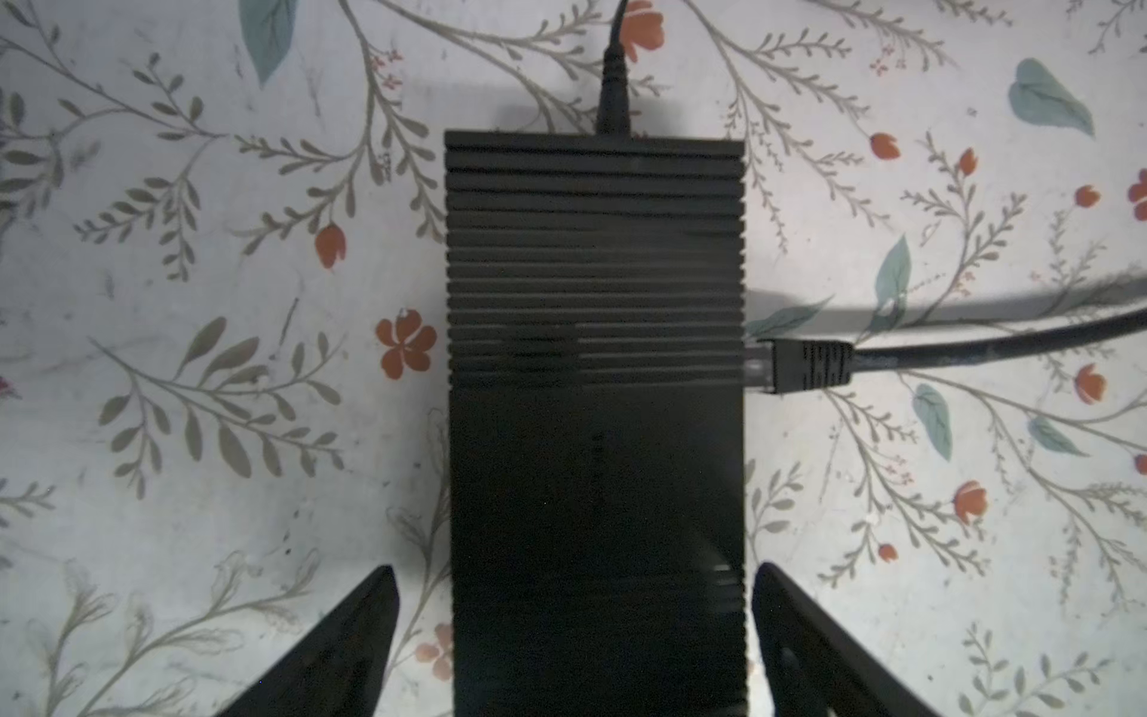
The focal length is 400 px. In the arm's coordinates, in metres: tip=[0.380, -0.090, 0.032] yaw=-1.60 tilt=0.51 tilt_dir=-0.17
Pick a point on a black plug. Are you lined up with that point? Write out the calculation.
Black plug: pixel (801, 366)
Where the gripper would land: (570, 592)
Offset right in the image ≈ 0.059 m
Offset up in the image ≈ 0.050 m
Image right, in the arm's axes = (cos(yaw), sin(yaw)) = (cos(-1.60), sin(-1.60)) = (-0.029, -1.000)
Image up, in the arm's axes = (-sin(yaw), cos(yaw)) = (1.000, -0.029)
Move = offset right × image right + offset up × image up = 0.059 × (-0.029, -1.000) + 0.050 × (1.000, -0.029) = (0.048, -0.060) m
New position = tip + move = (0.380, -0.090) + (0.048, -0.060) = (0.428, -0.150) m
Distance to move = √(0.048² + (-0.060)²) = 0.077 m
Lined up (within 0.02 m)? 0.077 ≥ 0.02, so no
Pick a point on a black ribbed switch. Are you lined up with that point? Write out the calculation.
Black ribbed switch: pixel (596, 372)
Where the gripper would land: (570, 592)
Offset right in the image ≈ 0.006 m
Offset up in the image ≈ 0.048 m
Image right, in the arm's axes = (cos(yaw), sin(yaw)) = (cos(-1.60), sin(-1.60)) = (-0.029, -1.000)
Image up, in the arm's axes = (-sin(yaw), cos(yaw)) = (1.000, -0.029)
Move = offset right × image right + offset up × image up = 0.006 × (-0.029, -1.000) + 0.048 × (1.000, -0.029) = (0.048, -0.007) m
New position = tip + move = (0.380, -0.090) + (0.048, -0.007) = (0.428, -0.097) m
Distance to move = √(0.048² + (-0.007)²) = 0.049 m
Lined up (within 0.02 m)? 0.049 ≥ 0.02, so no
